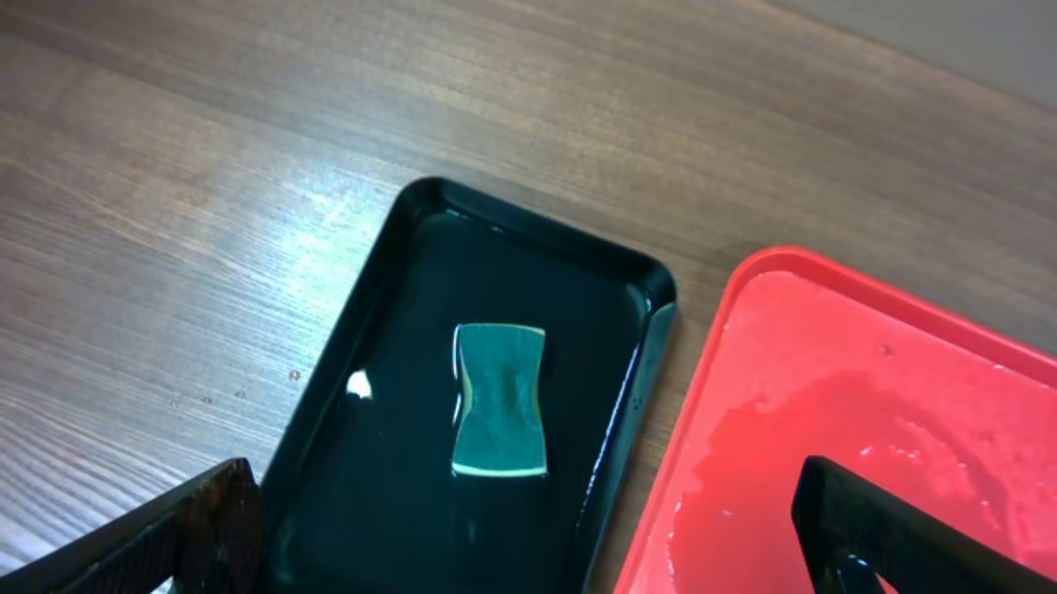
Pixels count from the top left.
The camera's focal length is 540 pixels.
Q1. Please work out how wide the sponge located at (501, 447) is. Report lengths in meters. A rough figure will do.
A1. about 0.04 m

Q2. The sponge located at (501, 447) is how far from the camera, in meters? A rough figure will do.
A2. about 0.32 m

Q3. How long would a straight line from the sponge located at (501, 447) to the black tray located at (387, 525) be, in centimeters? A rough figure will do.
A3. about 9 cm

